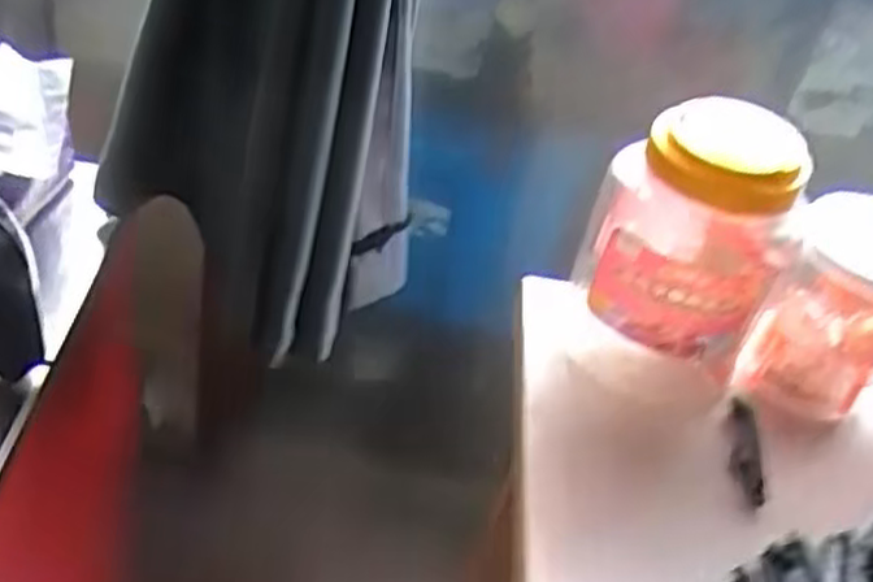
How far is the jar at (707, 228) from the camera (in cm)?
53.9
